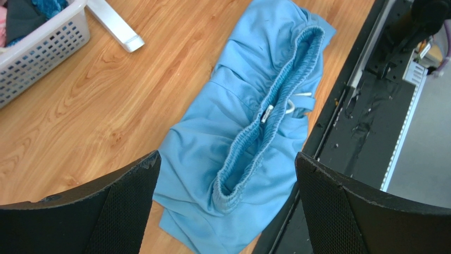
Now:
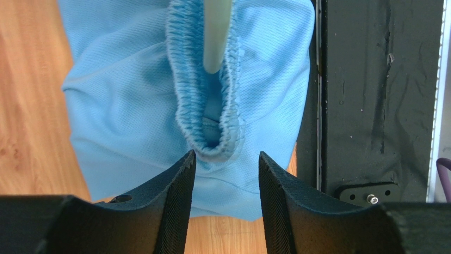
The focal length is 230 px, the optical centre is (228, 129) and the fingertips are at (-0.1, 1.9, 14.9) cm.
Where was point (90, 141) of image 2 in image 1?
[166, 158]
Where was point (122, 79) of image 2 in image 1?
[201, 142]
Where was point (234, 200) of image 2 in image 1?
[209, 239]
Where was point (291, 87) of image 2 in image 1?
[274, 199]
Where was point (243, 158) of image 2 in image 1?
[228, 219]
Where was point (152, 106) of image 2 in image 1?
[204, 162]
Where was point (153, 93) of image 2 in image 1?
[209, 157]
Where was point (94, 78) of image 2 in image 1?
[190, 133]
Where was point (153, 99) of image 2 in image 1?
[207, 159]
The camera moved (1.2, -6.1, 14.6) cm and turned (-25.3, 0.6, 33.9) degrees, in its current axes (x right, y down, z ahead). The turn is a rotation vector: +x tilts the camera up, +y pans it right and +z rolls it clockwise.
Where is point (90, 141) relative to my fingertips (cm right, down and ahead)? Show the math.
In image 1: (166, 158)
Lens distortion: small
With the camera's turn undone = (166, 158) rotated by (25.3, -0.6, -33.9) degrees = (160, 92)
Shift in x = 160 − 90 = 70 px
Pixels from centre = 160 − 228 = -68 px
Depth = (focal length × move right − pixels from centre × move ahead) ÷ shift = (230 × 1.2 − (-68) × 14.6) ÷ 70 = (276 − (-992.8)) ÷ 70 = 1268.8 ÷ 70 = 18.1 cm
Right of the camera ≈ -11.0 cm
Down from the camera ≈ 1.0 cm
From the fingertips = (right, down, depth) − fingertips = (-11.0, 1.0, 18.1) − (-0.1, 1.9, 14.9) = (-10.9, -0.9, 3.2) cm
Between the fingers? no
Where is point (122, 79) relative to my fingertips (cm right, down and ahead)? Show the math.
In image 1: (201, 142)
Lens distortion: small
With the camera's turn undone = (201, 142) rotated by (25.3, -0.6, -33.9) degrees = (179, 57)
Shift in x = 179 − 122 = 57 px
Pixels from centre = 179 − 228 = -49 px
Depth = (focal length × move right − pixels from centre × move ahead) ÷ shift = (230 × 1.2 − (-49) × 14.6) ÷ 57 = (276 − (-715.4)) ÷ 57 = 991.4 ÷ 57 = 17.4 cm
Right of the camera ≈ -8.2 cm
Down from the camera ≈ -3.8 cm
From the fingertips = (right, down, depth) − fingertips = (-8.2, -3.8, 17.4) − (-0.1, 1.9, 14.9) = (-8.1, -5.7, 2.5) cm
Between the fingers? no
